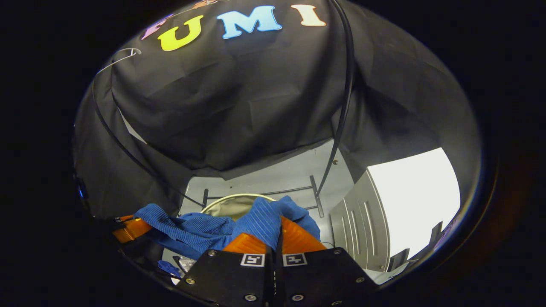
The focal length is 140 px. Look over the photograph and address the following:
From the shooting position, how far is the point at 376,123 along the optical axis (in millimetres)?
697

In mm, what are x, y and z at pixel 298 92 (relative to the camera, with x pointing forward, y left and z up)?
(747, -146, 449)

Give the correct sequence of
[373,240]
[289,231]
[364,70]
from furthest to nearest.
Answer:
[364,70] → [373,240] → [289,231]

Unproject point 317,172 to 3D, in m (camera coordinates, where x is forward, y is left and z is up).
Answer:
(1.027, -0.336, -0.140)

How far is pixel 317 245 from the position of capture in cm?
8.1

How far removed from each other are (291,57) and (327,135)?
824 mm

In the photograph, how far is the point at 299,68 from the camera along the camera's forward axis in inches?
24.71

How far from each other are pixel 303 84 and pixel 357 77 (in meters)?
0.399

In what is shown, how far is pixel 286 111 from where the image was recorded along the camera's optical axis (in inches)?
32.91

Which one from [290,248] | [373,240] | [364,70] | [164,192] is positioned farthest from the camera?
[164,192]

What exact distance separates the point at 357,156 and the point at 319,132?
0.391m

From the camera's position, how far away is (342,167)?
1.032 metres

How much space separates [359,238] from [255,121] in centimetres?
89.7

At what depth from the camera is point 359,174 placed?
0.923 metres

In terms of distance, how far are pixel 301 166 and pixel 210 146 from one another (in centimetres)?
72.4

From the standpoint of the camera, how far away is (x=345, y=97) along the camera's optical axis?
27.8cm

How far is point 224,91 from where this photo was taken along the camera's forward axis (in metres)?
0.665

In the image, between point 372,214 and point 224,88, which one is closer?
point 372,214

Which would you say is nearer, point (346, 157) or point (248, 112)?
point (248, 112)

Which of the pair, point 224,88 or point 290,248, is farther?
point 224,88

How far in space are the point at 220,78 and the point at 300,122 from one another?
2.036ft

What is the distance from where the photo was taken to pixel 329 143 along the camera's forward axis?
118.4 cm

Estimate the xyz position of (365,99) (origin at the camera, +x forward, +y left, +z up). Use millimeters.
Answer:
(703, -620, 443)
